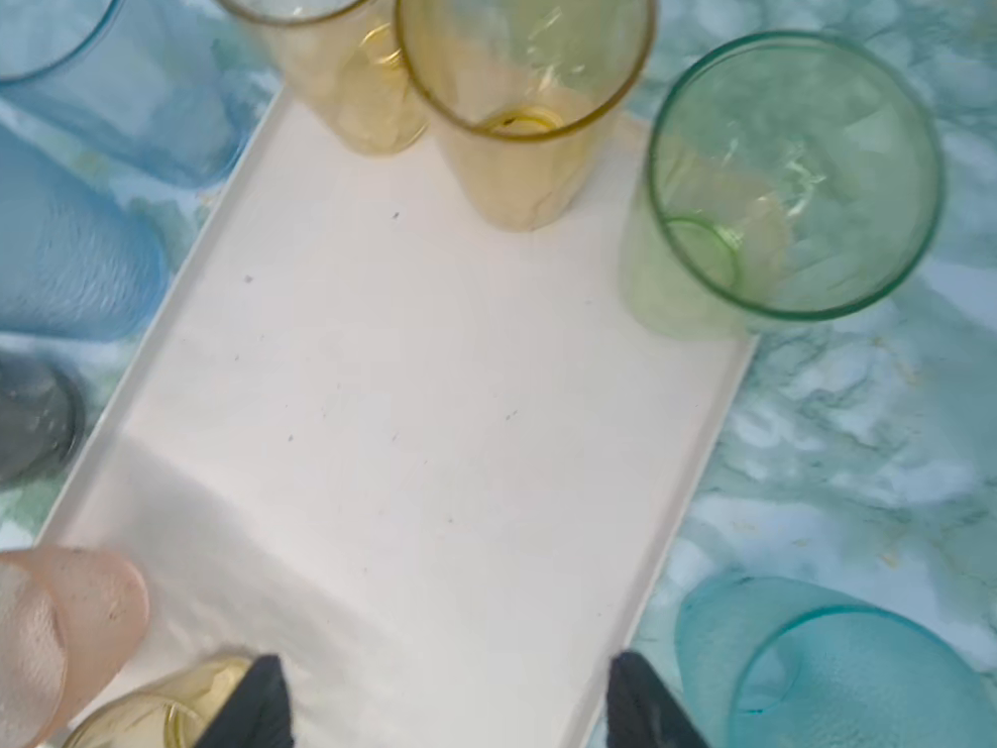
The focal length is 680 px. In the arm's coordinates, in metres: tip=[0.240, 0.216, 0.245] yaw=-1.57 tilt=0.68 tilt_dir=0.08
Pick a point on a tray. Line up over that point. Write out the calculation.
Tray: at (401, 444)
Spot straight below the gripper: (460, 535)
Offset right in the picture ≈ -0.029 m
Offset up in the picture ≈ 0.040 m
Picture right, in the arm's axes = (cos(yaw), sin(yaw)) = (cos(-1.57), sin(-1.57)) = (0.001, -1.000)
Picture up, in the arm's axes = (-sin(yaw), cos(yaw)) = (1.000, 0.001)
Move = offset right · picture right + offset up · picture up = -0.029 · (0.001, -1.000) + 0.040 · (1.000, 0.001) = (0.040, 0.029) m
Goal = tip + move = (0.240, 0.216) + (0.040, 0.029) = (0.280, 0.245) m
Length of the move = √(0.040² + 0.029²) = 0.049 m
Lined up before moving (within 0.02 m)? 0.049 ≥ 0.02, so no
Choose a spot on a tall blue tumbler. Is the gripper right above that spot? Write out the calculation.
Tall blue tumbler: at (98, 75)
Spot straight below the gripper: (460, 535)
Offset right in the picture ≈ -0.131 m
Offset up in the picture ≈ 0.159 m
Picture right, in the arm's axes = (cos(yaw), sin(yaw)) = (cos(-1.57), sin(-1.57)) = (0.001, -1.000)
Picture up, in the arm's axes = (-sin(yaw), cos(yaw)) = (1.000, 0.001)
Move = offset right · picture right + offset up · picture up = -0.131 · (0.001, -1.000) + 0.159 · (1.000, 0.001) = (0.159, 0.131) m
Goal = tip + move = (0.240, 0.216) + (0.159, 0.131) = (0.399, 0.347) m
Length of the move = √(0.159² + 0.131²) = 0.206 m
Lined up (within 0.02 m)? 0.206 ≥ 0.02, so no
